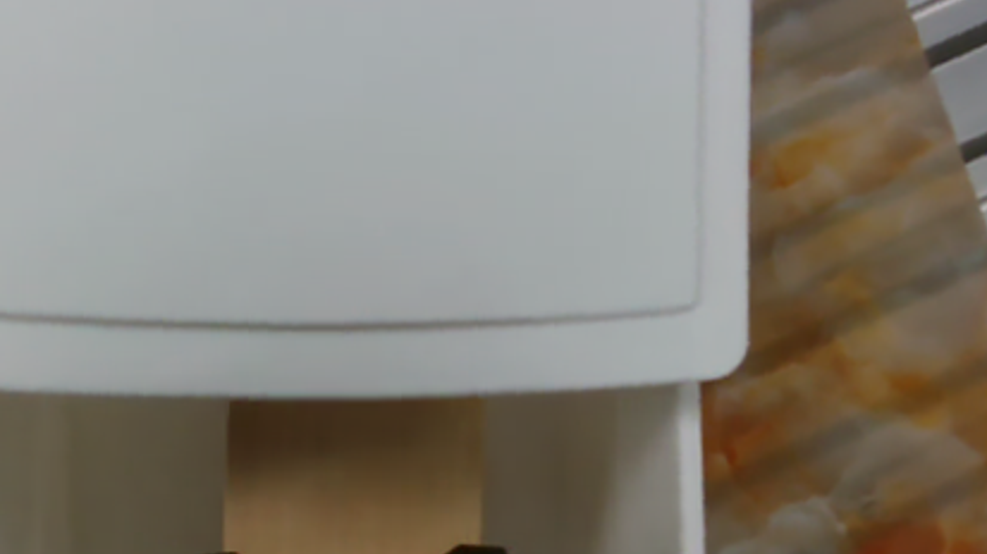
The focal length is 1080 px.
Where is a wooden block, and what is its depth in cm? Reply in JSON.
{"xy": [352, 474], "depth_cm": 24.8}
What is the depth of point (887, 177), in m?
0.422
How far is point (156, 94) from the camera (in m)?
0.204
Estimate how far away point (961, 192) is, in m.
0.425
